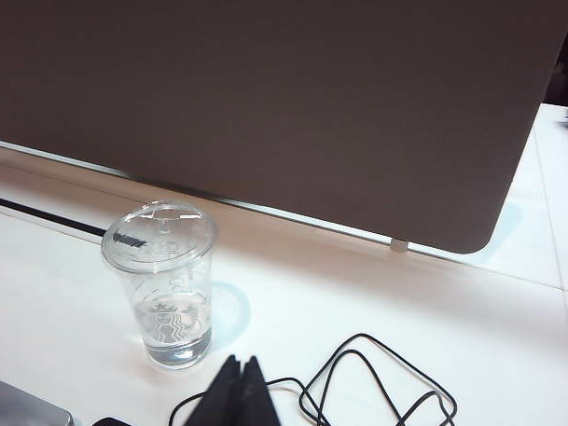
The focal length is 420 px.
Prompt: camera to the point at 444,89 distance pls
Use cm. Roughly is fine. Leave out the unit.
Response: 42

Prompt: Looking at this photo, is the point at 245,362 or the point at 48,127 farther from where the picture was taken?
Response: point at 48,127

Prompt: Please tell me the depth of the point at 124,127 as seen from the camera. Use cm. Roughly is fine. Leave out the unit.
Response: 63

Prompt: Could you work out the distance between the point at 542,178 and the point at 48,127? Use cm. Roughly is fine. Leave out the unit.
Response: 84

